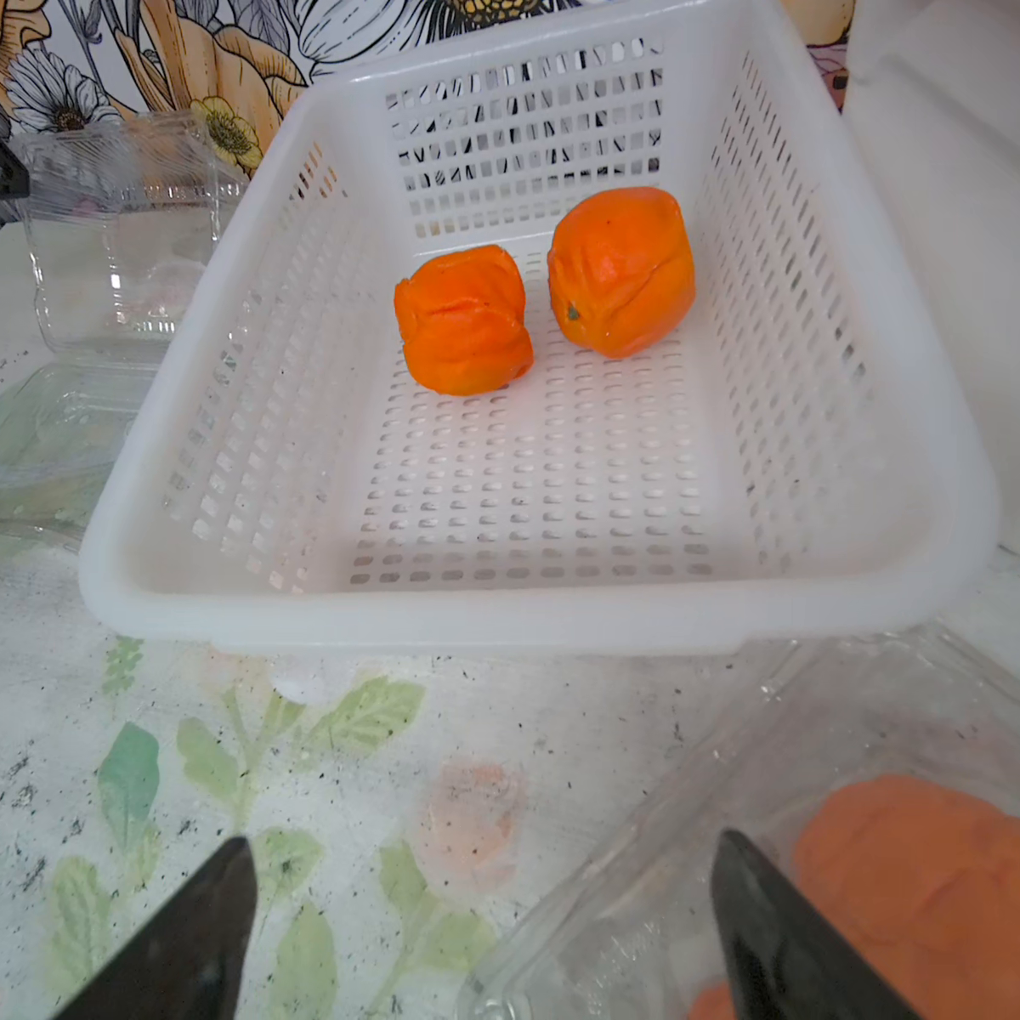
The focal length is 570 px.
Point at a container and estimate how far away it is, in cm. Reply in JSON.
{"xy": [706, 494], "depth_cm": 27.0}
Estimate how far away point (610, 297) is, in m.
0.279
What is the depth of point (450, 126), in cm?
36.0
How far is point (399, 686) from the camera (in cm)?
25.6
